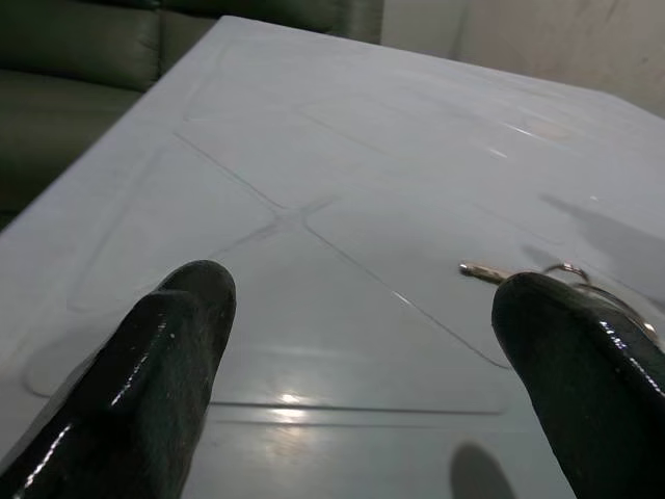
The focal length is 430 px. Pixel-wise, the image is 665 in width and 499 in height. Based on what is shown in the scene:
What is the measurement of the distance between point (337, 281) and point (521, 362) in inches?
3.32

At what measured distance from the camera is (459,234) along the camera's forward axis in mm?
216

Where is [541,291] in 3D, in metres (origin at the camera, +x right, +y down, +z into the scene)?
(0.041, 0.009, 0.084)

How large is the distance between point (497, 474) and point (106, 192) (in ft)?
0.60

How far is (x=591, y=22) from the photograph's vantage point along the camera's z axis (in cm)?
98.3

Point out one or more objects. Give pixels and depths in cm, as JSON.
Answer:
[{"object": "keys", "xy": [482, 272], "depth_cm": 18.5}]

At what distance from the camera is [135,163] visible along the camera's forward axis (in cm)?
21.1

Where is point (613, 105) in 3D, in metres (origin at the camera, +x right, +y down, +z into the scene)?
(0.498, -0.260, 0.757)

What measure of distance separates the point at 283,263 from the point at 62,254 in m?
0.08

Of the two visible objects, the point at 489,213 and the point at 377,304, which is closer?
the point at 377,304

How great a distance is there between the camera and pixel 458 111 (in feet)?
1.48

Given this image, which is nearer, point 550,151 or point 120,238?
point 120,238

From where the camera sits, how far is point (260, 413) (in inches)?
4.34

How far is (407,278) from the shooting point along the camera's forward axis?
0.576 ft

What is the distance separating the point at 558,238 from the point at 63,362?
0.24 m

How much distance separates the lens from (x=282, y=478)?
97 millimetres

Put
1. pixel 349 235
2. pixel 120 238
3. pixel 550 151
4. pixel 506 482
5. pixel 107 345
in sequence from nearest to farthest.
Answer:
1. pixel 107 345
2. pixel 506 482
3. pixel 120 238
4. pixel 349 235
5. pixel 550 151

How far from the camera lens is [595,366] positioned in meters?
0.07
